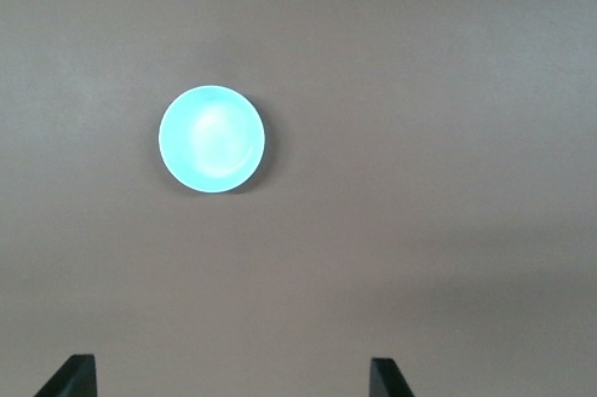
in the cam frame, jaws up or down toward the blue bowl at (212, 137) up
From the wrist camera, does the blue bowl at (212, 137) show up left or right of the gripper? left
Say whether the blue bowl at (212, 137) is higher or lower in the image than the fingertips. higher
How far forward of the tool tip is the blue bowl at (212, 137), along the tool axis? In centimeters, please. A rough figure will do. 42
